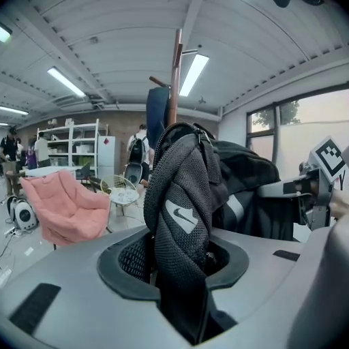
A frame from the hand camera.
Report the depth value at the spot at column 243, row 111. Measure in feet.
Approximately 8.0 ft.
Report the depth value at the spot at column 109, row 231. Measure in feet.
Approximately 3.6 ft.
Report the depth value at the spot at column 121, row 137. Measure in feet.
Approximately 9.9 ft.
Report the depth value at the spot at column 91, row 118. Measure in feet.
Approximately 8.8 ft.
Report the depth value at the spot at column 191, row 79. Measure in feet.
Approximately 4.7 ft.
